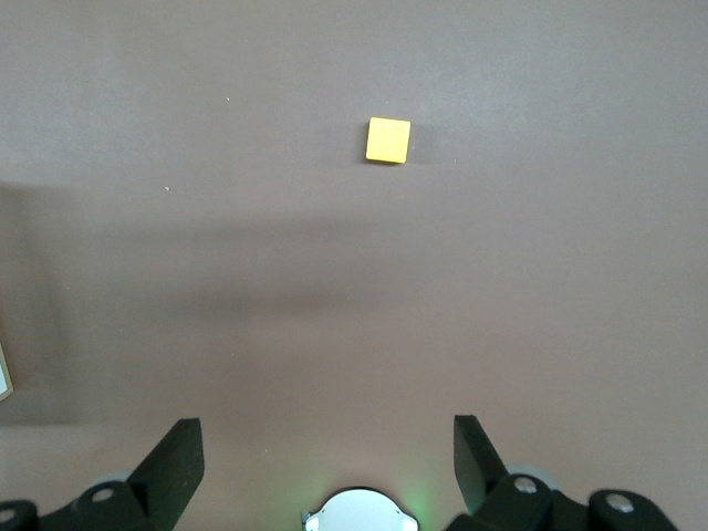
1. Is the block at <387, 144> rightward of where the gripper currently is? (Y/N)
Y
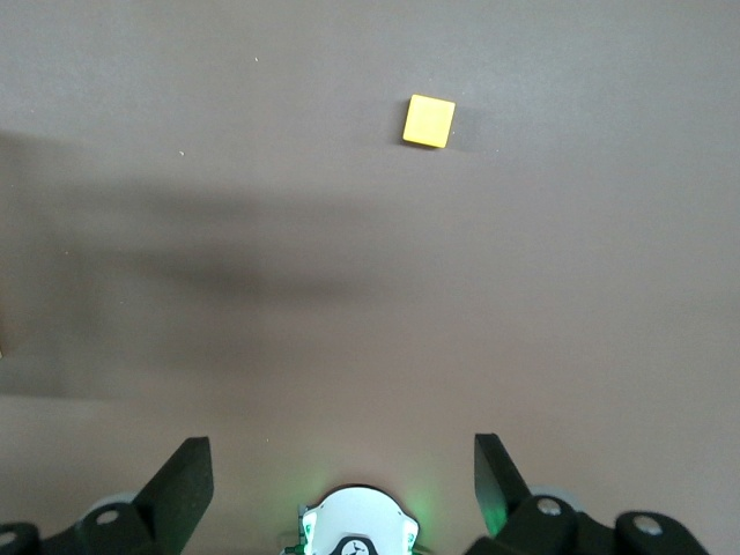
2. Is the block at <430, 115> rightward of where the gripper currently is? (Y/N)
Y
